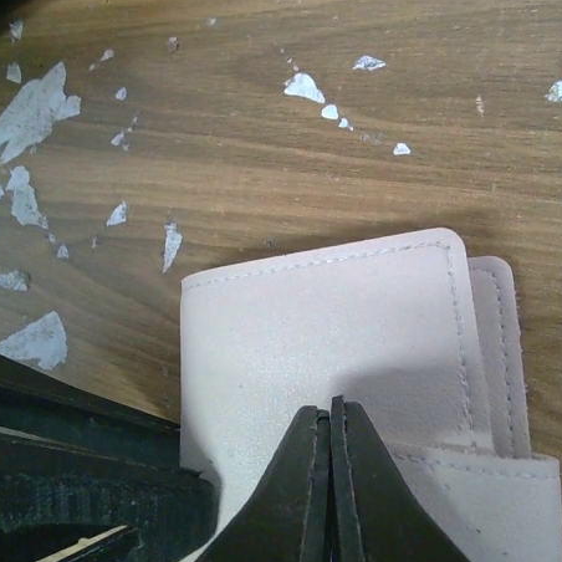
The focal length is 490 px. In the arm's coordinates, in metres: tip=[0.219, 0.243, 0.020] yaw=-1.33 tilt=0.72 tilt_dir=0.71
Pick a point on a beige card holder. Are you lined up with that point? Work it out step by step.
Beige card holder: pixel (369, 322)
Spot straight below the gripper: (362, 421)
Offset right in the picture ≈ 0.006 m
Offset up in the picture ≈ 0.022 m
Picture right, in the arm's axes = (cos(yaw), sin(yaw)) = (cos(-1.33), sin(-1.33)) = (0.238, -0.971)
Picture up, in the arm's axes = (-sin(yaw), cos(yaw)) = (0.971, 0.238)
Move = offset right · picture right + offset up · picture up = 0.006 · (0.238, -0.971) + 0.022 · (0.971, 0.238) = (0.023, -0.001) m
New position = tip + move = (0.219, 0.243) + (0.023, -0.001) = (0.242, 0.242) m
Distance to move = √(0.023² + (-0.001)²) = 0.023 m
Lined up (within 0.02 m)? 0.023 ≥ 0.02, so no
